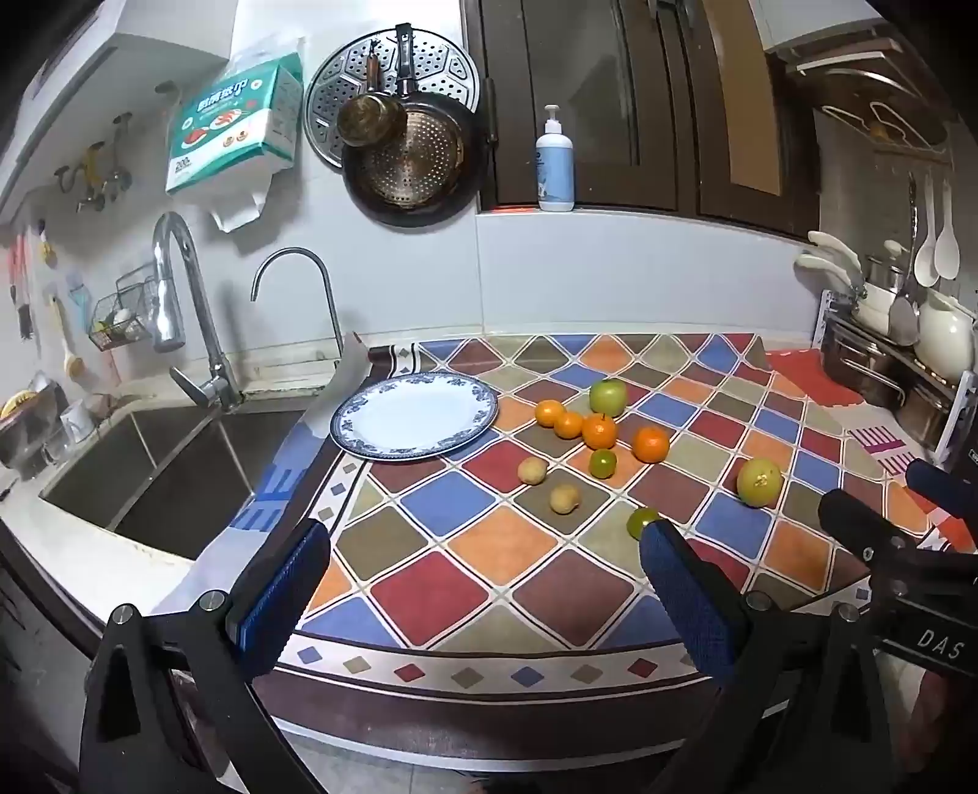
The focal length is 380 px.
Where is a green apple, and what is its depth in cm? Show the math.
Location: (609, 397)
Opposite edges: (588, 398), (628, 398)
Span in pixels = 628 - 588 = 40 px
Actual span: about 4.9 cm
Distance = focal length * actual span / span in pixels = 380 * 4.9 / 40 = 46.6 cm
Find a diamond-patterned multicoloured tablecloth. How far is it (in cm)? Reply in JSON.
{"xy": [489, 586], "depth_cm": 26.3}
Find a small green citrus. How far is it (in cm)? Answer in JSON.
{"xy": [602, 463], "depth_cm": 35.2}
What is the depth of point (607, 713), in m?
0.164
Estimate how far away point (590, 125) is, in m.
0.500
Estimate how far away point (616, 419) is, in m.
0.453
